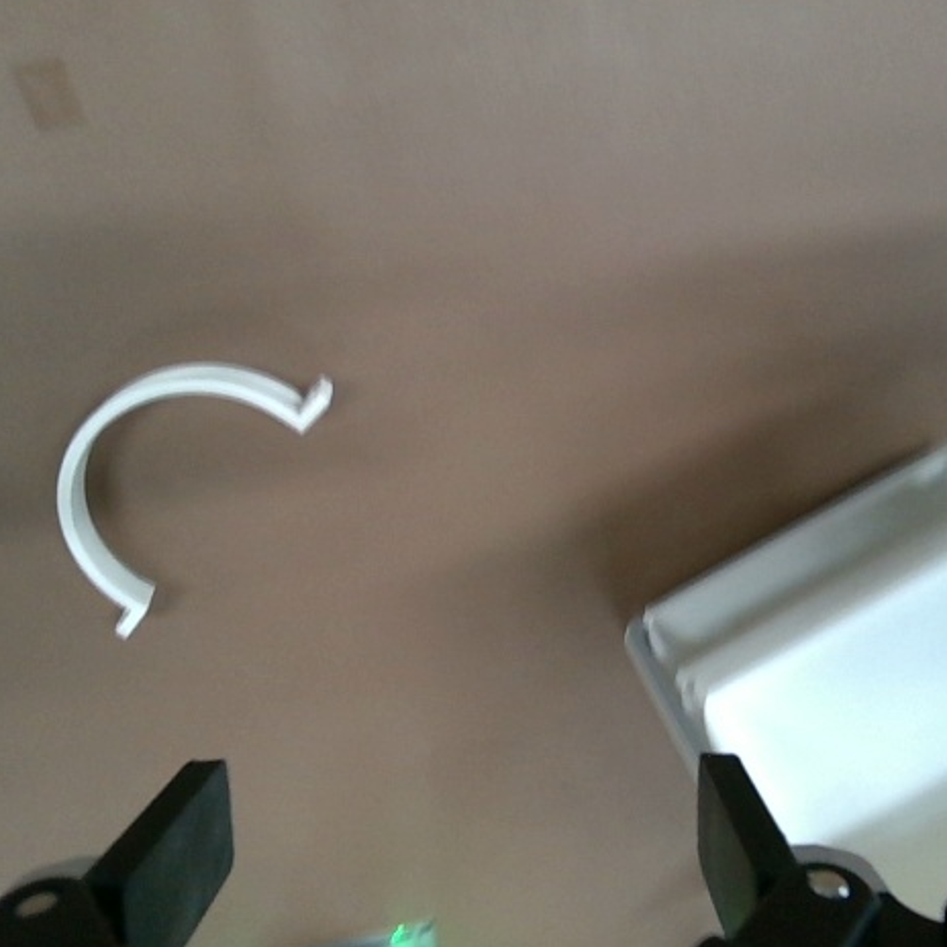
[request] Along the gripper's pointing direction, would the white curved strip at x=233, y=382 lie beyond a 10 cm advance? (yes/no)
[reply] Yes
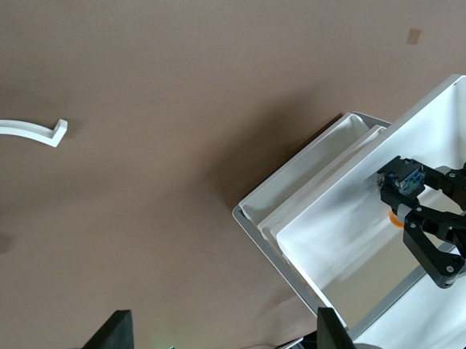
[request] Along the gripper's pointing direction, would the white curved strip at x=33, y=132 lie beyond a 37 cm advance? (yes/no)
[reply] No
